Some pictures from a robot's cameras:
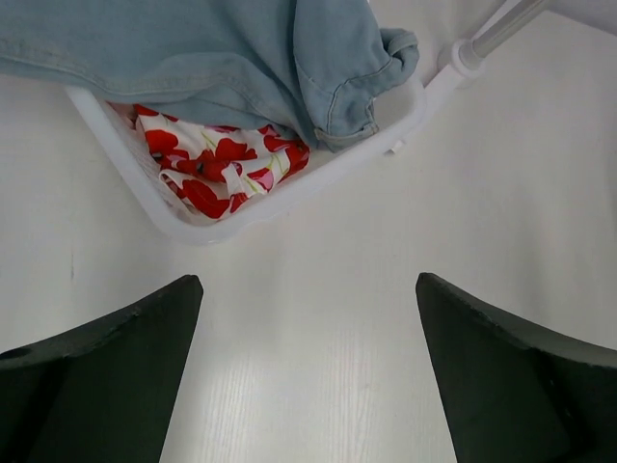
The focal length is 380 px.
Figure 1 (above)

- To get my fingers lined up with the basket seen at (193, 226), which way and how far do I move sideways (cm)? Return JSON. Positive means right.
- {"right_cm": -8.0}
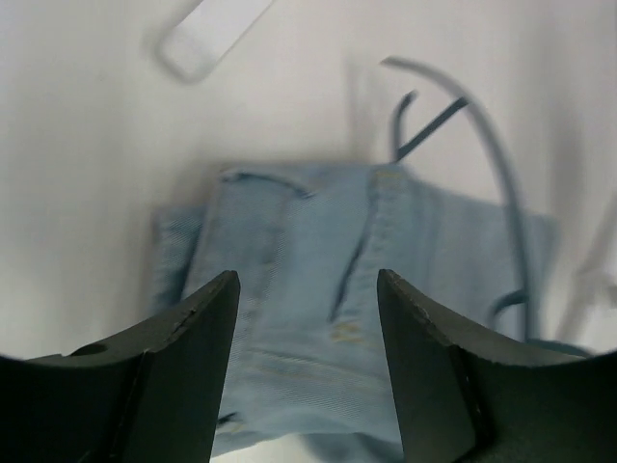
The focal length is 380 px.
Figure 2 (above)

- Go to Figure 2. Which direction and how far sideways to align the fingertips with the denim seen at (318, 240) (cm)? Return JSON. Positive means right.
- {"right_cm": 0.9}
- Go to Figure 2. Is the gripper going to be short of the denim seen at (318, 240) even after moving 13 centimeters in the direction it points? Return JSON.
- {"result": false}
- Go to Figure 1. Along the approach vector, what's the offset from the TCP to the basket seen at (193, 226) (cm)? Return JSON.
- {"result_cm": 8.9}
